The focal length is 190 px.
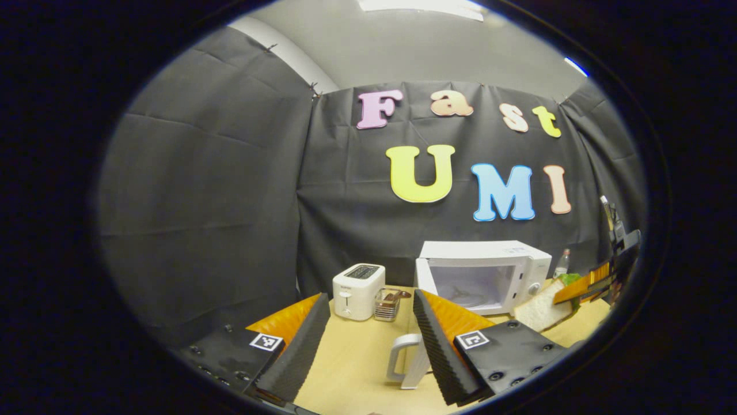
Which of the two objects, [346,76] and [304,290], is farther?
[346,76]

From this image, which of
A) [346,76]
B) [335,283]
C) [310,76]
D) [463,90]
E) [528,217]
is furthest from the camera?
[346,76]

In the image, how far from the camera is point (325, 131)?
38.94 inches

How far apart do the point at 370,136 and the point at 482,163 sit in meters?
0.624

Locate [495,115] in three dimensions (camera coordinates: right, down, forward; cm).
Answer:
(72.8, -63.4, 74.7)

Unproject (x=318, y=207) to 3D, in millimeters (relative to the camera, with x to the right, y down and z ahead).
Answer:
(-267, -25, 925)

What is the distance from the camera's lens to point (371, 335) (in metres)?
0.433

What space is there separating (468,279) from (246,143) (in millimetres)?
1158

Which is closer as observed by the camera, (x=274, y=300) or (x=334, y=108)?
(x=274, y=300)

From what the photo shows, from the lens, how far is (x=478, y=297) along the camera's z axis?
52.2 centimetres

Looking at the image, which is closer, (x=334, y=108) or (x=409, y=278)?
(x=409, y=278)

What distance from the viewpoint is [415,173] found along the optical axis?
869mm

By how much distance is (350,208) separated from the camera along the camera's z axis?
907 millimetres

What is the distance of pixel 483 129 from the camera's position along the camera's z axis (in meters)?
0.778

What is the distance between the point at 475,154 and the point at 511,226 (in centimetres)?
45.2

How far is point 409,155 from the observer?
0.879 metres

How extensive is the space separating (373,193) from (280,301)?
784 millimetres

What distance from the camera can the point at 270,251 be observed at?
747 mm

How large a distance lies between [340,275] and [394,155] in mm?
686

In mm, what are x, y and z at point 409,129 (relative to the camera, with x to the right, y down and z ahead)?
(217, -516, 912)

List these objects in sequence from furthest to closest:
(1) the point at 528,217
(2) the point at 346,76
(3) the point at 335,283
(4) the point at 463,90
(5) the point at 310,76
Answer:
1. (2) the point at 346,76
2. (5) the point at 310,76
3. (4) the point at 463,90
4. (1) the point at 528,217
5. (3) the point at 335,283

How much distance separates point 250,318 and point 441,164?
1.241 m

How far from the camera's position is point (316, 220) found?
93.8cm
